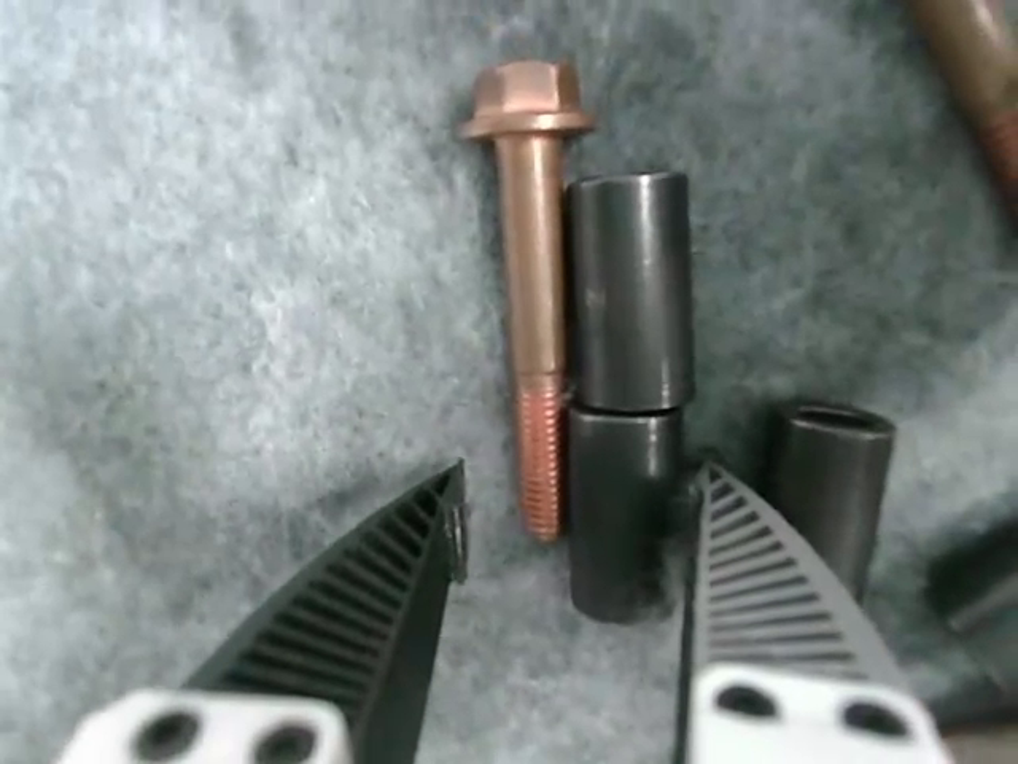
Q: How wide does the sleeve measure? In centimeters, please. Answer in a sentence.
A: It's about 1.6 cm across.
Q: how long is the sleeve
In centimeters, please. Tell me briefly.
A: 3.3 cm end to end.
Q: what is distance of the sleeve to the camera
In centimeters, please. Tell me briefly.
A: Close to 10.8 cm.
